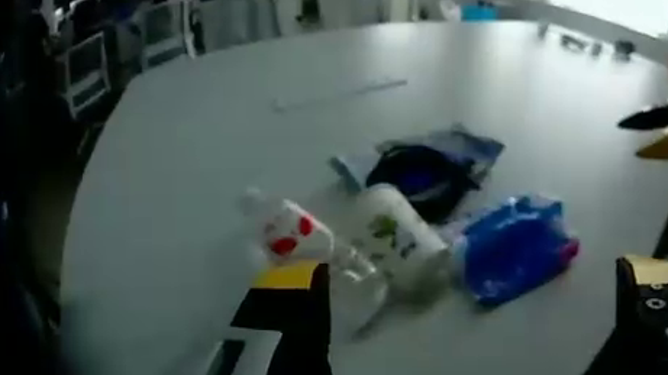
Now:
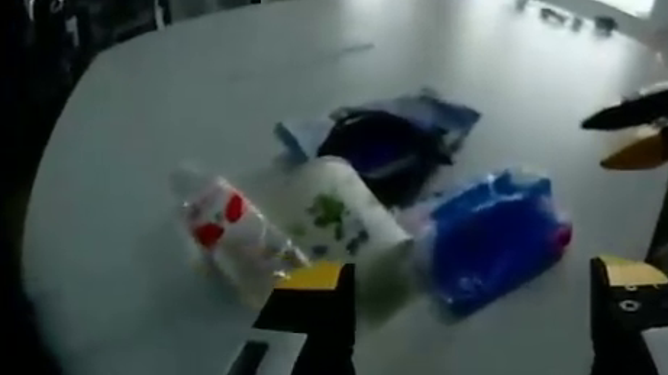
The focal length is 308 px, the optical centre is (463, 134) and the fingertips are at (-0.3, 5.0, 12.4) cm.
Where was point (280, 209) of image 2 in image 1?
[343, 226]
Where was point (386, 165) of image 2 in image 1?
[426, 191]
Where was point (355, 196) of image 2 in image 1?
[405, 215]
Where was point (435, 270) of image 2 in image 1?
[466, 274]
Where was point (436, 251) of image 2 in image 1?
[467, 258]
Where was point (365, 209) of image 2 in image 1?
[413, 225]
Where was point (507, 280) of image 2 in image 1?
[524, 284]
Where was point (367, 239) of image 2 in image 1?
[415, 248]
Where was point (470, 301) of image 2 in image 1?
[493, 300]
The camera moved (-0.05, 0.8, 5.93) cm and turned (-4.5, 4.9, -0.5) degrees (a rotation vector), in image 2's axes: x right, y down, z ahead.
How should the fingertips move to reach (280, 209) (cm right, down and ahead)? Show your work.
Match in image 1: (343, 226)
Lens distortion: too large to triangulate
Depth ≈ 17.2 cm
Right of the camera ≈ -12.0 cm
Down from the camera ≈ 4.9 cm
Offset = (right, down, depth) − fingertips = (-12.0, 4.9, 17.2) − (-0.3, 5.0, 12.4) = (-11.7, -0.1, 4.8) cm
Would the fingertips close on that exact spot? no
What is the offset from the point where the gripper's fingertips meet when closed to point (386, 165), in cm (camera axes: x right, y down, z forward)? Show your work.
Match in image 1: (426, 191)
Lens distortion: too large to triangulate
Depth ≈ 29.2 cm
Right of the camera ≈ -7.5 cm
Down from the camera ≈ 3.1 cm
Offset = (right, down, depth) − fingertips = (-7.5, 3.1, 29.2) − (-0.3, 5.0, 12.4) = (-7.2, -1.9, 16.8) cm
Would the fingertips close on that exact spot? no
